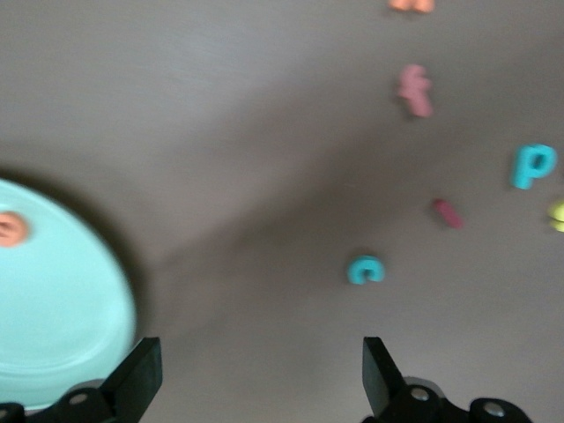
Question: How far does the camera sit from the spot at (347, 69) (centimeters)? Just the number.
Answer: 22.3

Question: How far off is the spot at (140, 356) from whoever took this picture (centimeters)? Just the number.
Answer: 13.1

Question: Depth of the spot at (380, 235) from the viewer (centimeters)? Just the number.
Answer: 26.6

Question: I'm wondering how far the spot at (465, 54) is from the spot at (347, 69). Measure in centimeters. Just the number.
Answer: 8.0

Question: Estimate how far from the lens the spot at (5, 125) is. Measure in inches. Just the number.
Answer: 8.7

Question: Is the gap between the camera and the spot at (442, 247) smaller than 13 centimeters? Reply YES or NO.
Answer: NO.

